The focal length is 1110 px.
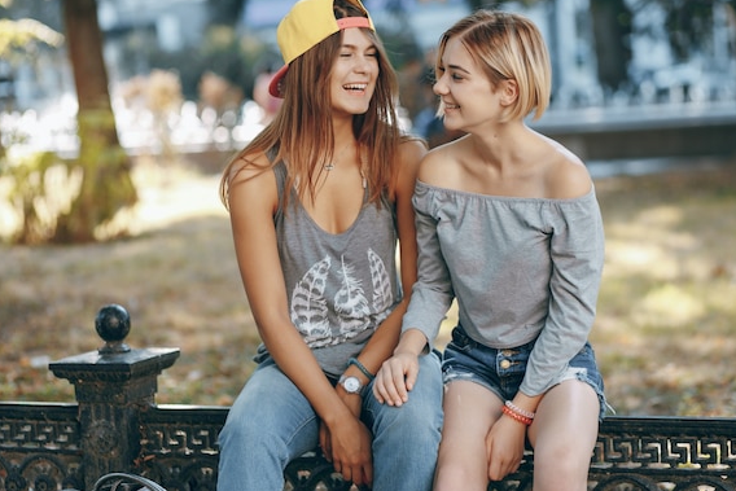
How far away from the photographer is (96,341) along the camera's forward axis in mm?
6720

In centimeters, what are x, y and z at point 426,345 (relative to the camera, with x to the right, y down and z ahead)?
(16, 28, 308)

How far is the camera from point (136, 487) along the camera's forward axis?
293 cm

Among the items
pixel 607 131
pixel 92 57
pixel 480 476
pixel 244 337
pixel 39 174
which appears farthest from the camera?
pixel 607 131

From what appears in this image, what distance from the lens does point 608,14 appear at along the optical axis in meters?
23.5

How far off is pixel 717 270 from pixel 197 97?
1167 inches

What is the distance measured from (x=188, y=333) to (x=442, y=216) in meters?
4.35

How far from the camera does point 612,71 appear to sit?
25241 mm

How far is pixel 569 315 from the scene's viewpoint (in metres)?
2.93

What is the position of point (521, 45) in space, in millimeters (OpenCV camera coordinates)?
(413, -537, 2976)

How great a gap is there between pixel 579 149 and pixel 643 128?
46.2 inches

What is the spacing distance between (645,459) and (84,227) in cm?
888

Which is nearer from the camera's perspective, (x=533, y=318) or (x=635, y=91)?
(x=533, y=318)

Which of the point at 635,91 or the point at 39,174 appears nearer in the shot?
the point at 39,174

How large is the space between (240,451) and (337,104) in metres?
1.03

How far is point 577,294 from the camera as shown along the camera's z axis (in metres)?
2.93

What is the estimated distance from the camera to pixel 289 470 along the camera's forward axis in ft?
10.3

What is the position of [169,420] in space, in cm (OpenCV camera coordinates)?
(-58, 51, 324)

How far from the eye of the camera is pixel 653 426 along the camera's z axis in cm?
292

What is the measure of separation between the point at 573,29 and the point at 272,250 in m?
34.8

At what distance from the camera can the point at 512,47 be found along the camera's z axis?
295 centimetres

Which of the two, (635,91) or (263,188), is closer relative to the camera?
(263,188)

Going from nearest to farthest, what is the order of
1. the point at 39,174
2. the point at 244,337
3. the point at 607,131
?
the point at 244,337
the point at 39,174
the point at 607,131
